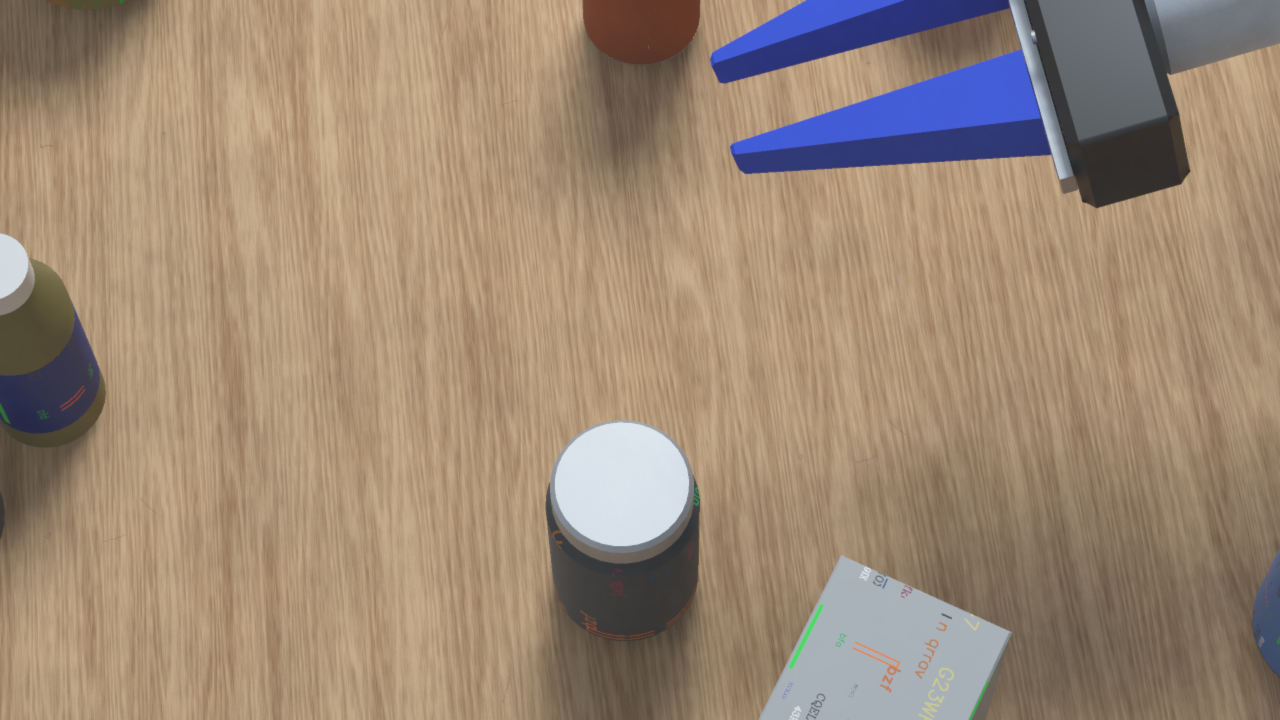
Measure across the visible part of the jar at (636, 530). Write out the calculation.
Real span: about 5.8 cm
Edge pixels: (548, 530), (698, 530)
Span in the image = 698 - 548 = 150 px
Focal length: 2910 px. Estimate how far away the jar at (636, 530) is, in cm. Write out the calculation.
Distance from the camera = focal length * real span / span in the image = 2910 * 5.8 / 150 = 112.5 cm
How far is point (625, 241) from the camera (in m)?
1.28
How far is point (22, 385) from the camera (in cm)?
118.2
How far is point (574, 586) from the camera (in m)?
1.16
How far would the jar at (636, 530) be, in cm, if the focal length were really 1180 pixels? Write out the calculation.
Distance from the camera = focal length * real span / span in the image = 1180 * 5.8 / 150 = 45.6 cm
